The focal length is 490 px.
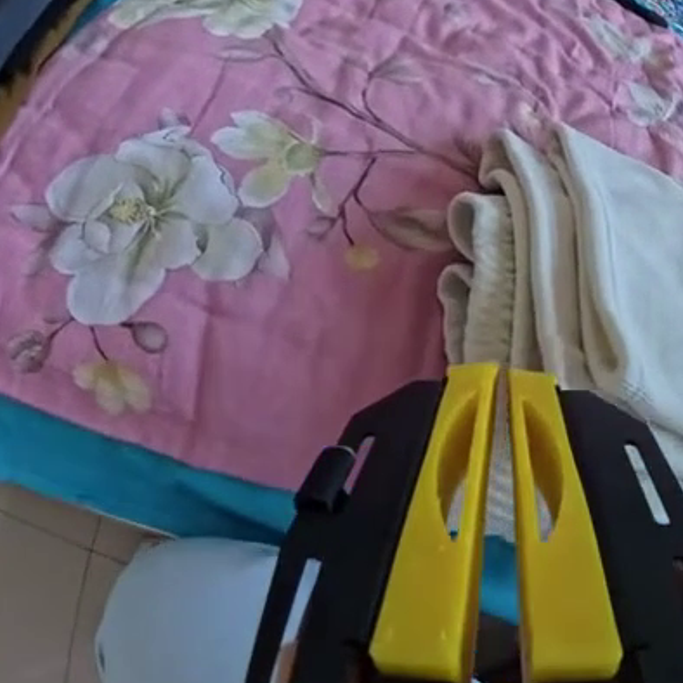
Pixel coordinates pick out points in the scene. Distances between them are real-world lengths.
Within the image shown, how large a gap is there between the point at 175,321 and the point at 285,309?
72 millimetres

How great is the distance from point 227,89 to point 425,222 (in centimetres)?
20.3

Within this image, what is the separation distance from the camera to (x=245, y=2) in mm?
473

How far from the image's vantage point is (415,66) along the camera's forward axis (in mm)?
467

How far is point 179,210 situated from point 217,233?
0.033 m

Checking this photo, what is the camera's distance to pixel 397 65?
1.518ft

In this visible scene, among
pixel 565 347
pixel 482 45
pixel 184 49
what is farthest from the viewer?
pixel 482 45

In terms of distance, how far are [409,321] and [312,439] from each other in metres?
0.106

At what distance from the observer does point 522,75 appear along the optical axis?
50.7cm

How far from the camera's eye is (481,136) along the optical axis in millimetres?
428

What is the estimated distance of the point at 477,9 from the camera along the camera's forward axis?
0.558 metres

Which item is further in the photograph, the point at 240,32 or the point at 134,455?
the point at 240,32

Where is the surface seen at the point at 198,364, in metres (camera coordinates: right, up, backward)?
(-0.092, -0.014, -0.316)

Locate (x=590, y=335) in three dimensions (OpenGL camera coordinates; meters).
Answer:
(0.161, 0.005, -0.291)

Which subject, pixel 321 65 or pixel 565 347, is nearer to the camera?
pixel 565 347

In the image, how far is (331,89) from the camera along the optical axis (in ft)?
1.368

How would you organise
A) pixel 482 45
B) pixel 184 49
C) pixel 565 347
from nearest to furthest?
pixel 565 347 → pixel 184 49 → pixel 482 45

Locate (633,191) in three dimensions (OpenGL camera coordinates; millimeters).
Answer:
(253, 142, -372)

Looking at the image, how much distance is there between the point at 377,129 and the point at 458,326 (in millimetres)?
192

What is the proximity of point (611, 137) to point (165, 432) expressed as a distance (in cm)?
56.4

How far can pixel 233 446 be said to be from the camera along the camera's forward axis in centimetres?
31.4

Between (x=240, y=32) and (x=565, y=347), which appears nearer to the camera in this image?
(x=565, y=347)

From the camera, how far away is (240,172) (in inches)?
14.09
